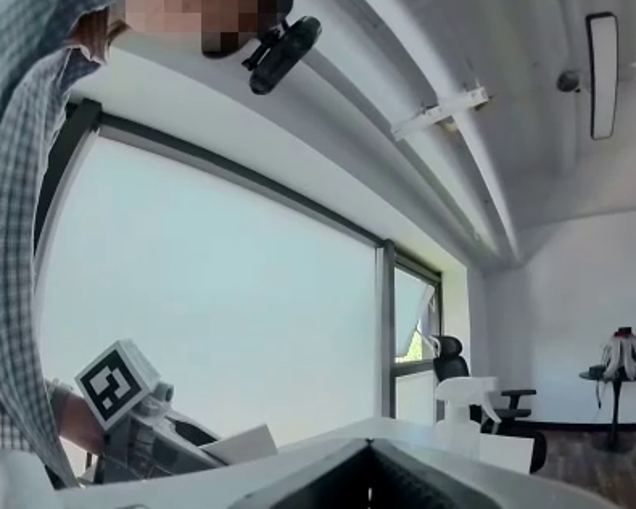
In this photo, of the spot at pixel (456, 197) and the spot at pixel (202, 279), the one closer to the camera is the spot at pixel (202, 279).
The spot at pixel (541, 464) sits fifty-nine centimetres from the camera.
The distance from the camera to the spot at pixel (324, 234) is one hundred forty-two centimetres.
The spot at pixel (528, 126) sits one hundred ninety centimetres from the camera.
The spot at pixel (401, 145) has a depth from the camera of one hundred twenty-three centimetres.
